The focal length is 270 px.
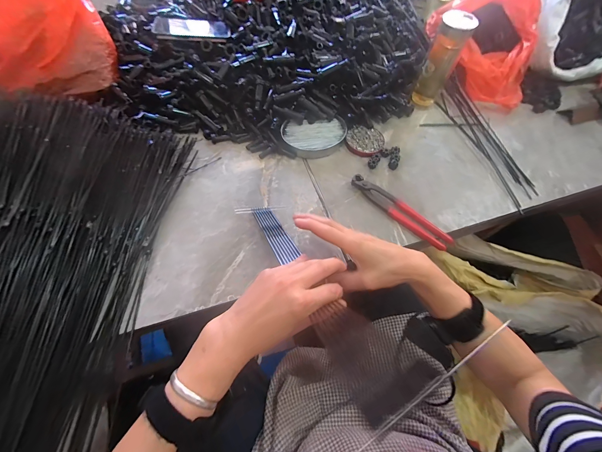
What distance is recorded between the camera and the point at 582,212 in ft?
2.05

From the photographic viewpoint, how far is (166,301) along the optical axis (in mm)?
402

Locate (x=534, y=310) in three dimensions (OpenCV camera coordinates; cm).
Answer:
(51.3, 18.5, 59.4)

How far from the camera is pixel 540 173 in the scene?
55.5cm

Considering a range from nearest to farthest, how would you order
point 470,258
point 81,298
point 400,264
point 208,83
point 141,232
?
point 400,264
point 81,298
point 141,232
point 208,83
point 470,258

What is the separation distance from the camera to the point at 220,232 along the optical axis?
1.500ft

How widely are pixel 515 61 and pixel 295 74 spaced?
0.52 metres

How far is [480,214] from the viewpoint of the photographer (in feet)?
1.65

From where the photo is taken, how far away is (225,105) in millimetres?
567

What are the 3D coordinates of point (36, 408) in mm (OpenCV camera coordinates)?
(-306, 211, 313)

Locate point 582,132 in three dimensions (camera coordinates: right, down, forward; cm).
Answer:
(61.5, -20.3, 59.0)

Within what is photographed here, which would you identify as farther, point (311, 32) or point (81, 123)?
point (311, 32)

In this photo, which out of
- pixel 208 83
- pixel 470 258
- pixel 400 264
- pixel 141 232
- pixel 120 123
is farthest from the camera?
pixel 470 258

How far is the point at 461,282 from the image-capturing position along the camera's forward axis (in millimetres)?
600

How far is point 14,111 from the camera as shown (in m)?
0.43

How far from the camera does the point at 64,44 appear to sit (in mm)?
524

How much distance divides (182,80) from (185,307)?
0.45 metres

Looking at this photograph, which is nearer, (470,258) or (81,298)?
(81,298)

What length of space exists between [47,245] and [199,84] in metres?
0.39

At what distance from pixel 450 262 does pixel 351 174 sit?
298 millimetres

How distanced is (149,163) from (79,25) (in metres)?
0.34

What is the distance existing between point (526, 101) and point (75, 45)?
1.00 meters

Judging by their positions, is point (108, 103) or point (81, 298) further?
point (108, 103)
